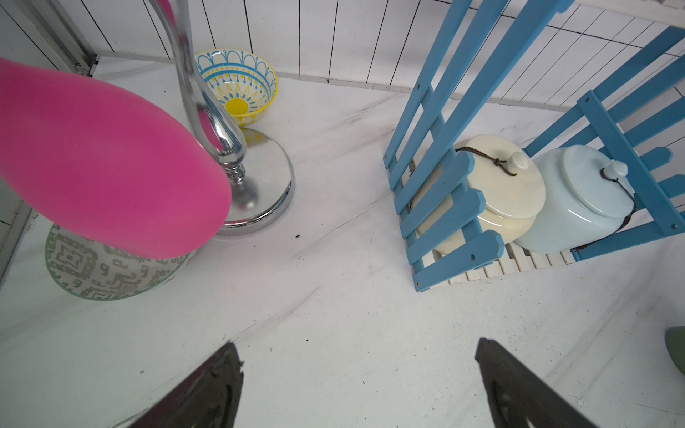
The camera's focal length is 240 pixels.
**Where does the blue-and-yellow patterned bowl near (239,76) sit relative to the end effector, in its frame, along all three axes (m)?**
In gripper coordinates, the offset from the fingertips to the blue-and-yellow patterned bowl near (239,76) is 0.173 m left, 0.100 m up and 0.349 m forward.

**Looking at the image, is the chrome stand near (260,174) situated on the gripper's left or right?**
In the photo, the chrome stand near (260,174) is found to the left of the gripper.

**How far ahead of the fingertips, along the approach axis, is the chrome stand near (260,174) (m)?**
For the fingertips to be even with the chrome stand near (260,174), the arm must advance 0.240 m.

